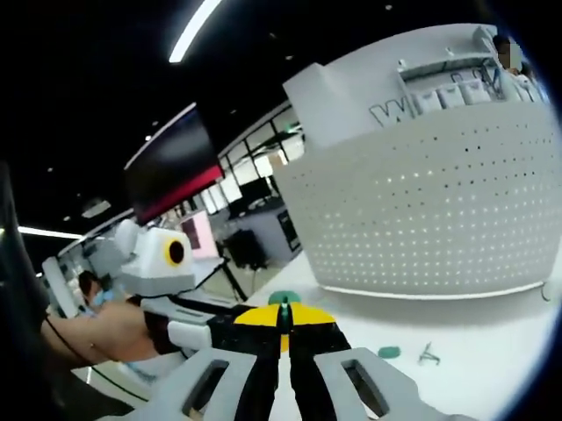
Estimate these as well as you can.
depth offset the point at column 190, row 196 relative to the point at column 195, row 363 (meters): 0.63
depth offset the point at column 266, row 117 relative to the point at column 209, row 287 (meters): 1.12
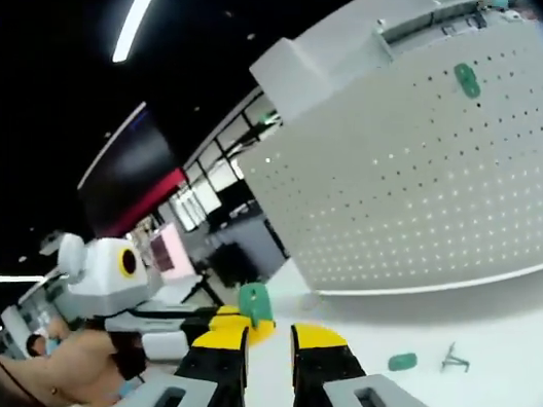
depth offset the point at column 189, row 239 relative to the point at column 366, row 265 (meters): 4.66
depth offset the point at column 238, row 134 relative to the point at column 406, row 232 (meters): 4.03
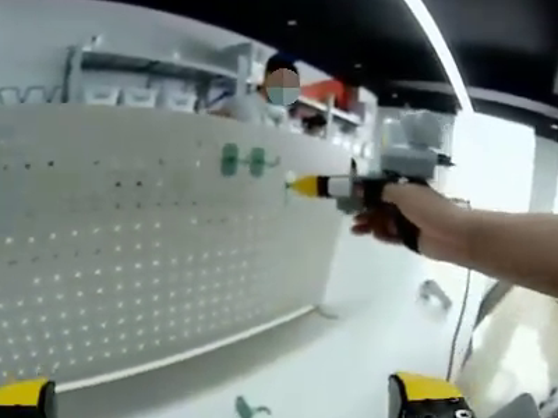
depth offset the point at column 314, row 350 relative to the point at column 193, row 289 (meters): 0.10
depth offset the point at column 444, row 372 relative to the point at column 168, row 201 (meters): 0.12
